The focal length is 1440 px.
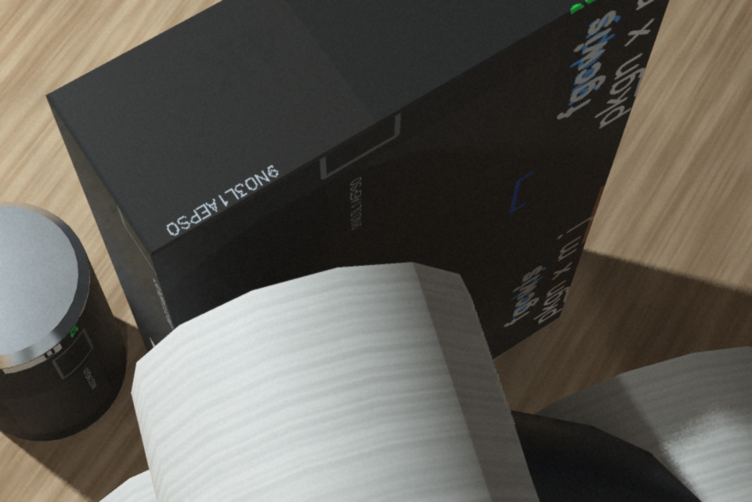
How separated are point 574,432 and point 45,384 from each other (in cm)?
26.0

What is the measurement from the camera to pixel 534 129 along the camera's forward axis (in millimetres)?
471

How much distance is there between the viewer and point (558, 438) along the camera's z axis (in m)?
0.421

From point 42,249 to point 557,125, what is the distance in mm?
229

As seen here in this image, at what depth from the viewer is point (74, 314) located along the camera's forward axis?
1.907ft

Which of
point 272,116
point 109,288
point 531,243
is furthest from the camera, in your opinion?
point 109,288

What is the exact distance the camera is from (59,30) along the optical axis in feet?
2.498

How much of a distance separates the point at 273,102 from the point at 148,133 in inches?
1.40

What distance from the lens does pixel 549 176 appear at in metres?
0.519

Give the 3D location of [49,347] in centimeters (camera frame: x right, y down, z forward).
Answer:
(-13.1, 3.8, 57.7)

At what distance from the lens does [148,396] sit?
0.399m

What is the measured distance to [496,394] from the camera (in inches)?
15.68

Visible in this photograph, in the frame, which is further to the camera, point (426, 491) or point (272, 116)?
point (272, 116)

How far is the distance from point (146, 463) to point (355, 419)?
0.320 m

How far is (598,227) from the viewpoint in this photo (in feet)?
2.355

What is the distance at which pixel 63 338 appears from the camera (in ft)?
1.901

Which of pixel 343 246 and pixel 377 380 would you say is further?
pixel 343 246

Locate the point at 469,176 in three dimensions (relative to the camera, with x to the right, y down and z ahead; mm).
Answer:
(31, -24, 472)

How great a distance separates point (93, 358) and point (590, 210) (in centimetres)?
22.1

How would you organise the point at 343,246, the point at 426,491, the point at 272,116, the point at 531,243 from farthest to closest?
the point at 531,243 → the point at 343,246 → the point at 272,116 → the point at 426,491

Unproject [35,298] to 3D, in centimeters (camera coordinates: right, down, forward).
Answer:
(-13.7, 1.9, 58.2)

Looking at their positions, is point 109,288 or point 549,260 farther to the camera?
point 109,288
